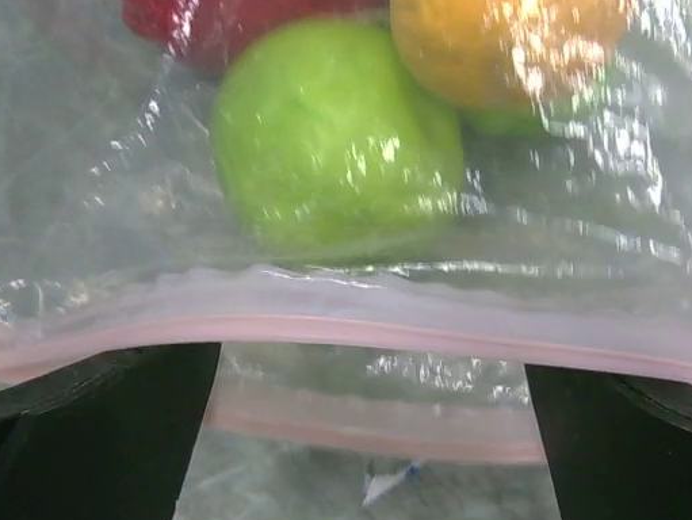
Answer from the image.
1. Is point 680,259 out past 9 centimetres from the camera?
Yes.
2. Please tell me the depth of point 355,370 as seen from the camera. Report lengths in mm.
Roughly 194 millimetres.
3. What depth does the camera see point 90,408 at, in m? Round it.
Roughly 0.09 metres.
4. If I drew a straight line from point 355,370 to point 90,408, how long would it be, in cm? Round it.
Roughly 11 centimetres.
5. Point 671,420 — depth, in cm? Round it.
Roughly 7 centimetres.
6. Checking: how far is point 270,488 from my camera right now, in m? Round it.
Roughly 0.20 metres.
